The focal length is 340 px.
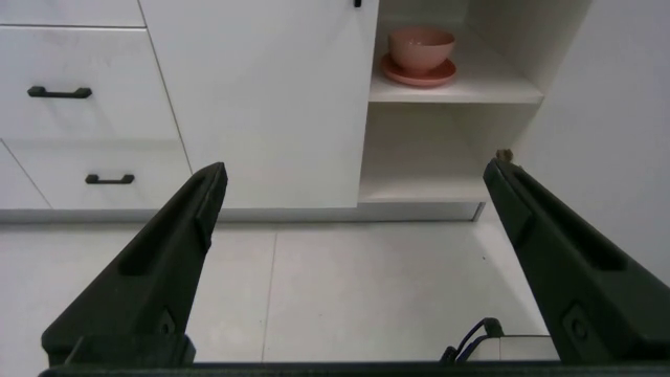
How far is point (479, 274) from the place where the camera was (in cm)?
86.3

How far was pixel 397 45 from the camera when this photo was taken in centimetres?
72.2

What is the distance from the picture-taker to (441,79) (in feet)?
2.36

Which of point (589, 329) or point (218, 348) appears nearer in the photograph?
point (589, 329)

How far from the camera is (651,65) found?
1.705ft

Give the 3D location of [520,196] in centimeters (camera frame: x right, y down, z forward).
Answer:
(5.9, 0.0, 10.9)

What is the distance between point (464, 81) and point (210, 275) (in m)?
0.74

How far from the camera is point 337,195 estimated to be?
33.21 inches

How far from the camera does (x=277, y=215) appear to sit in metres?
0.94

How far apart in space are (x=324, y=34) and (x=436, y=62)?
0.27 m

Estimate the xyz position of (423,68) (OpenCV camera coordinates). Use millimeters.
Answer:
(190, -270, 731)

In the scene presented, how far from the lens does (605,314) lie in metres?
0.07

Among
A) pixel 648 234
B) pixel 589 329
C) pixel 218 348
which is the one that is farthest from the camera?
pixel 218 348

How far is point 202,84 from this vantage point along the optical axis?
641mm

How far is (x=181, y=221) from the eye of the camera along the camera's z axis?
9.6cm

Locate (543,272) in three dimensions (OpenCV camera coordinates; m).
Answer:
(0.059, 0.022, 0.097)

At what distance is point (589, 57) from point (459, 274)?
0.53 metres

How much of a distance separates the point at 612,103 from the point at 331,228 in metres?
0.66

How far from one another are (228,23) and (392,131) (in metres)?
0.60

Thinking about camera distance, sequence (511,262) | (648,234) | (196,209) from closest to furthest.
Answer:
(196,209) → (648,234) → (511,262)

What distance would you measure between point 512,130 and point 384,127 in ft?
1.21

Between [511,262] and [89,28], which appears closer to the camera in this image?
[89,28]
